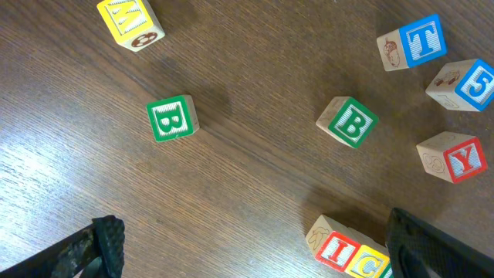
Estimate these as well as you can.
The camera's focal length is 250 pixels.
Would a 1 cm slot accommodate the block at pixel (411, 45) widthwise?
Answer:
No.
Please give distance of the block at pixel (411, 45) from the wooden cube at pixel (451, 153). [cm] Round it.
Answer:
Estimated: 9 cm.
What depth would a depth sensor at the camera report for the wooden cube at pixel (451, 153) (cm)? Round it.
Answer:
It's about 20 cm away.
